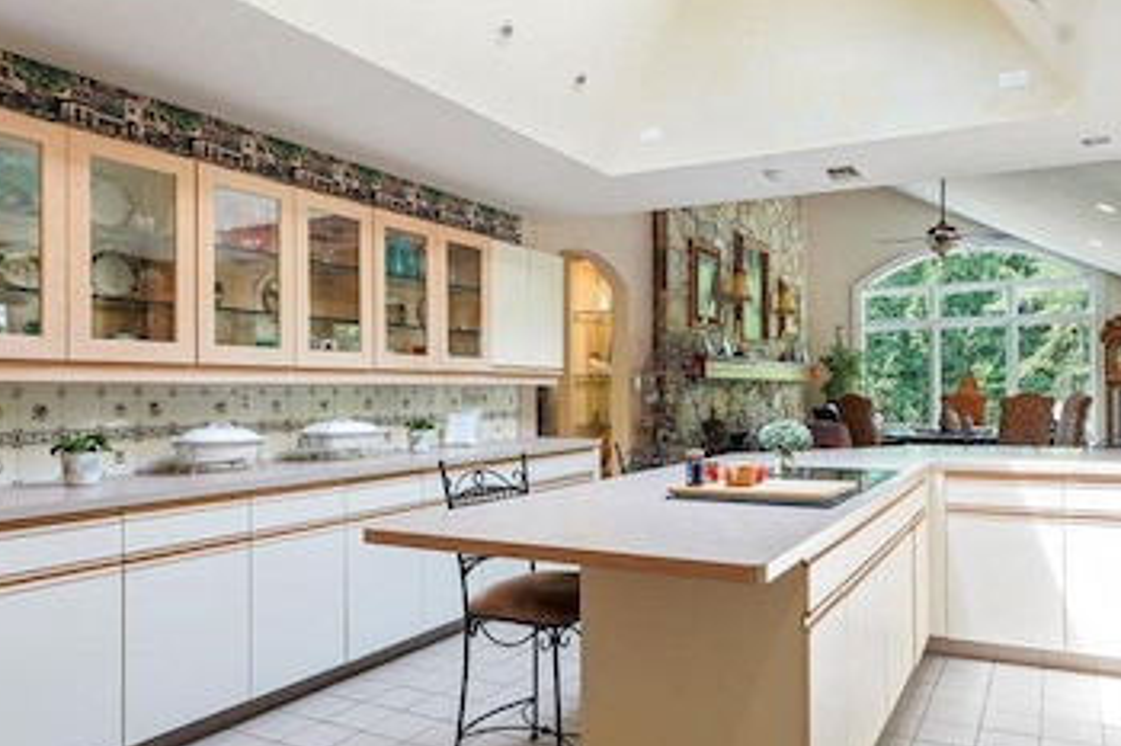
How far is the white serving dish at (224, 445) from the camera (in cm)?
317.2
